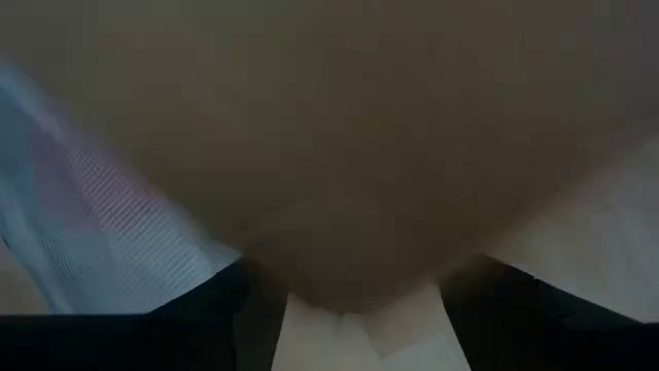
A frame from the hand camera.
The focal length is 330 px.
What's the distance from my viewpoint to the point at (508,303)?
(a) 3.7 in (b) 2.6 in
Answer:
b
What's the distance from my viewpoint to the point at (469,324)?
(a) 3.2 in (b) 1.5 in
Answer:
a
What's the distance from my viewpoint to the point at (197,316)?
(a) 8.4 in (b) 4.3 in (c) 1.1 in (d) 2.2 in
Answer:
d
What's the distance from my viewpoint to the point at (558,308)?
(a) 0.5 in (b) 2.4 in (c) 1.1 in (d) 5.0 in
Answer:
b
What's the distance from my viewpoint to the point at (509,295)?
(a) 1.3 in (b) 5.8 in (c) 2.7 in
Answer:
c
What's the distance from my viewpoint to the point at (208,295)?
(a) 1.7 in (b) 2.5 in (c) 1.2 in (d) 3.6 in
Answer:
b
